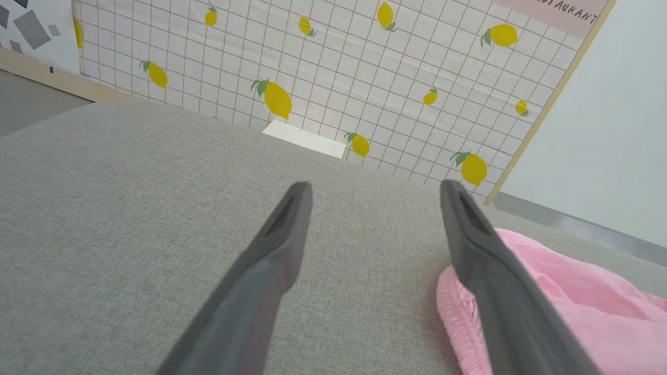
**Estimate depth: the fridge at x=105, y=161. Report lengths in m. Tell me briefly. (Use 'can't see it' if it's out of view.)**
can't see it

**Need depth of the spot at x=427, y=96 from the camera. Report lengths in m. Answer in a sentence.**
The camera's distance to the spot at x=427, y=96 comes out to 0.860m.

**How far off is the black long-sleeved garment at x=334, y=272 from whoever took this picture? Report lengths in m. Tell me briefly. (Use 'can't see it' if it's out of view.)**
can't see it

